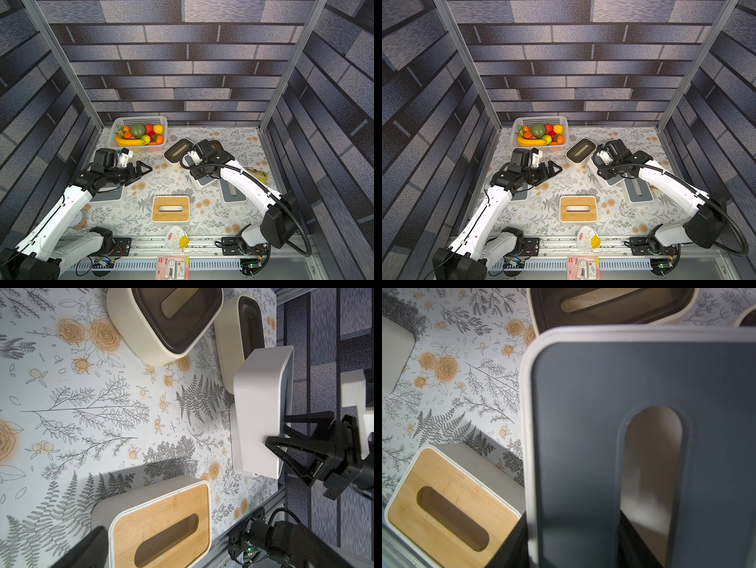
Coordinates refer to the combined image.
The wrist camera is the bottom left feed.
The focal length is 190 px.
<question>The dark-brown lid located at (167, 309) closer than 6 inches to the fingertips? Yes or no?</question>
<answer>No</answer>
